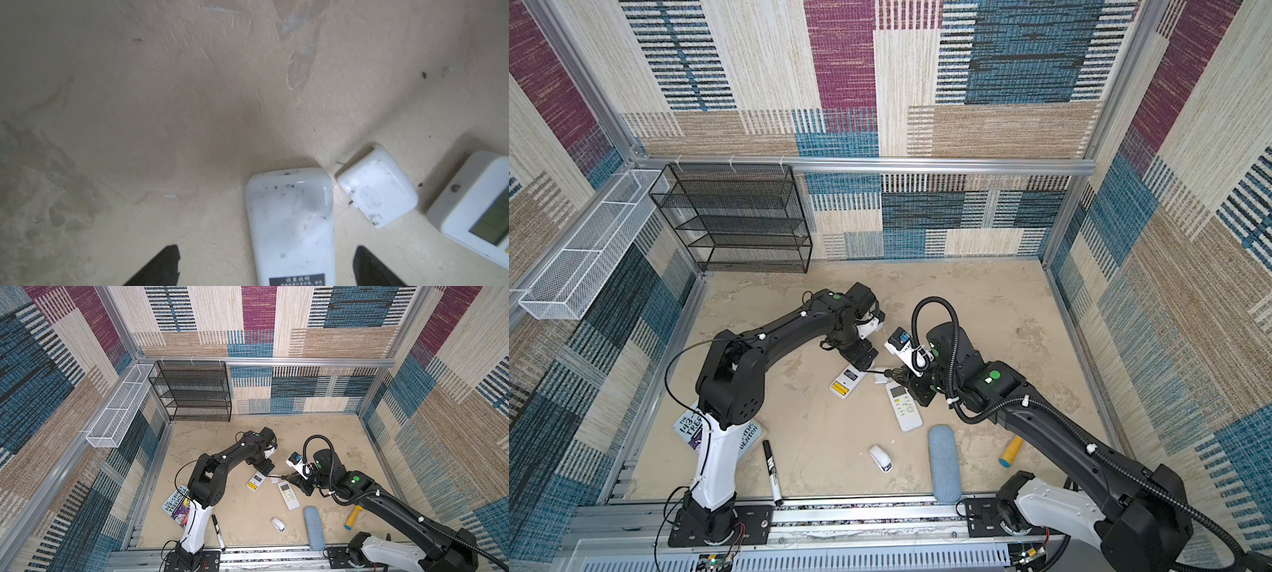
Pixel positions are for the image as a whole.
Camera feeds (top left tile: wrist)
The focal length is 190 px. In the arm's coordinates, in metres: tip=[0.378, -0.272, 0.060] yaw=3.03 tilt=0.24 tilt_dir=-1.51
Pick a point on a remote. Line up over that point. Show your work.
Remote: at (290, 234)
Spot straight below the gripper: (265, 223)
Gap right in the picture ~ 0.017 m
Gap up in the picture ~ -0.007 m
Picture right, in the arm's axes = (cos(yaw), sin(yaw)) = (cos(3.03), sin(3.03)) = (-0.994, 0.111)
Picture up, in the arm's axes = (-sin(yaw), cos(yaw)) = (-0.111, -0.994)
Move = gap right * picture right + gap up * picture up = 0.017 * (-0.994, 0.111) + (-0.007) * (-0.111, -0.994) = (-0.016, 0.009) m
Target = tip + move = (0.378, -0.272) + (-0.016, 0.009) = (0.362, -0.263) m
Length of the move = sqrt((-0.016)**2 + 0.009**2) = 0.018 m
Lined up before moving (within 0.02 m)? 0.018 < 0.02, so yes
